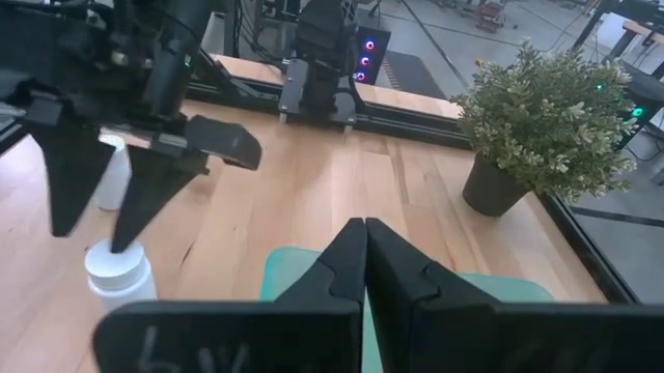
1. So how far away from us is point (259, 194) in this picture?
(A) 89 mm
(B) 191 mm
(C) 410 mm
(C)
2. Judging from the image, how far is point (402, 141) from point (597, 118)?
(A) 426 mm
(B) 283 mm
(B)
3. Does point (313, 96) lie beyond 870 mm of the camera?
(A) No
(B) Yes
(A)
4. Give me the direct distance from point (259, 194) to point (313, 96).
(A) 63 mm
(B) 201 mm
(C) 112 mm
(B)
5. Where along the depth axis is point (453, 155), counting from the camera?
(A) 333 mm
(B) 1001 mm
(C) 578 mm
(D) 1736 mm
(C)
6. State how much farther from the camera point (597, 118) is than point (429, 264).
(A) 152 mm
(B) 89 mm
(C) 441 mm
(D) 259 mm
(D)
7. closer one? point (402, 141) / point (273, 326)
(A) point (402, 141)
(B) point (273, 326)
(B)
